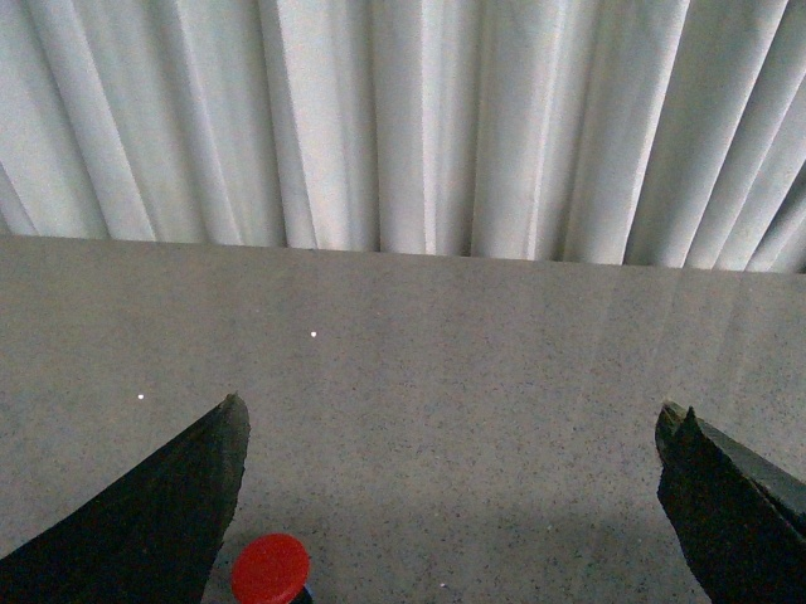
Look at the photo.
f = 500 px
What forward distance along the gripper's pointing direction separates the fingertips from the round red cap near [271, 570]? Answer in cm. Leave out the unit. 7.2
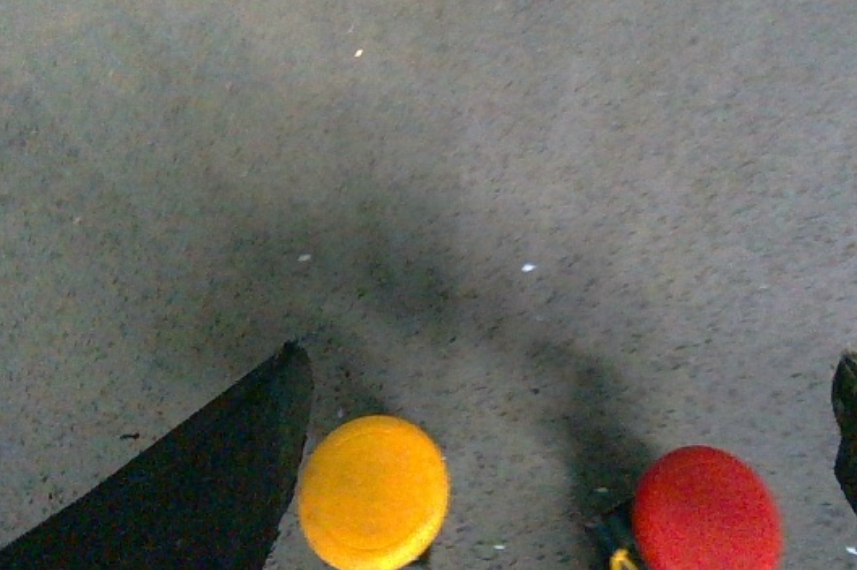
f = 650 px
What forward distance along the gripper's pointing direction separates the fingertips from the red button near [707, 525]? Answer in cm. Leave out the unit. 2.5
